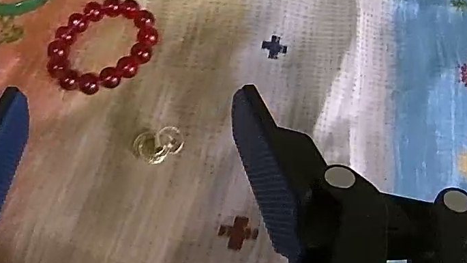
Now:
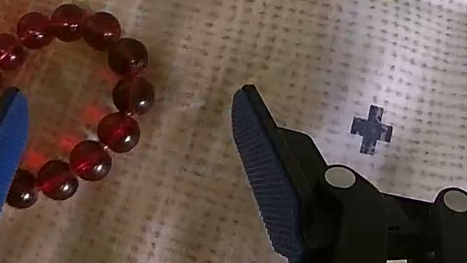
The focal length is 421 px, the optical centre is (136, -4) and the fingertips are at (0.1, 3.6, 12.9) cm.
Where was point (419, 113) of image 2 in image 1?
[303, 38]
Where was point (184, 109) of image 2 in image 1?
[174, 42]
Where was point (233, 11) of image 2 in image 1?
out of view
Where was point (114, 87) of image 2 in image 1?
[137, 34]
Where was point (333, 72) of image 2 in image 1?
[250, 20]
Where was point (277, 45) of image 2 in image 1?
[219, 11]
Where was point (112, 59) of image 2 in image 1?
[136, 22]
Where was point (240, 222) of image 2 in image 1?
[208, 92]
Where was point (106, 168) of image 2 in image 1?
[135, 70]
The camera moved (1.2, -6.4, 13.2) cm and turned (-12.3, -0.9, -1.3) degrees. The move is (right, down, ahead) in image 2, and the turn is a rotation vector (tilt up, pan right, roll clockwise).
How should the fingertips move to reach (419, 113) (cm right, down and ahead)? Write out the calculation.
Match in image 1: (303, 38)
Lens distortion: too large to triangulate
Depth by eye ≈ 11.4 cm
Right of the camera ≈ 9.5 cm
Down from the camera ≈ 3.9 cm
From the fingertips = (right, down, depth) − fingertips = (9.5, 3.9, 11.4) − (0.1, 3.6, 12.9) = (9.4, 0.3, -1.5) cm
Would the fingertips close on that exact spot? no
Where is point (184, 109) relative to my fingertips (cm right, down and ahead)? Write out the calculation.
Match in image 1: (174, 42)
Lens distortion: small
Corrected for the turn = (174, 42) rotated by (12.3, 0.9, 1.3) degrees = (181, -48)
Parallax in y = -48 − 109 = -157 px
Pixels from centre = -48 − (-4) = -44 px
Depth = (focal length × move down − pixels from centre × move ahead) ÷ parallax = (421 × (-6.4) − (-44) × 13.2) ÷ (-157) = (-2694.4 − (-580.8)) ÷ (-157) = -2113.6 ÷ (-157) = 13.5 cm
Right of the camera = (x − centre x) × depth ÷ focal length = (184 − 136) × 13.5 ÷ 421 = 1.5 cm
Down from the camera = (y − centre y) × depth ÷ focal length = (109 − (-4)) × 13.5 ÷ 421 = 3.6 cm
From the fingertips = (right, down, depth) − fingertips = (1.5, 3.6, 13.5) − (0.1, 3.6, 12.9) = (1.4, 0.0, 0.6) cm
Would the fingertips close on that exact spot? yes
